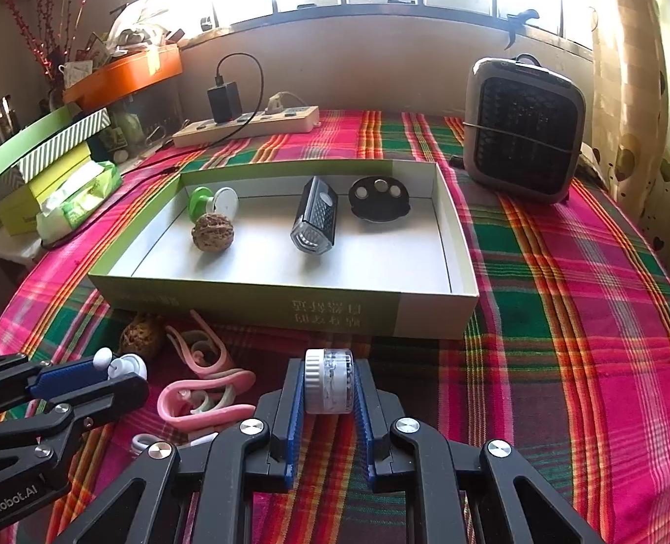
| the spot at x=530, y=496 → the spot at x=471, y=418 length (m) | 0.076 |
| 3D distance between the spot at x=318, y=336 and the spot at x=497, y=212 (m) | 0.192 |
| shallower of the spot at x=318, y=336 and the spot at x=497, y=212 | spot at x=318, y=336 |
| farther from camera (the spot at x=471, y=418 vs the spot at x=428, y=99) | spot at x=428, y=99 |
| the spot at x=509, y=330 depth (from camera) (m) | 0.151 |
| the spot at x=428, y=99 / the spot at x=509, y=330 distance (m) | 0.488 |
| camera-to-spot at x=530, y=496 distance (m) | 0.046 |
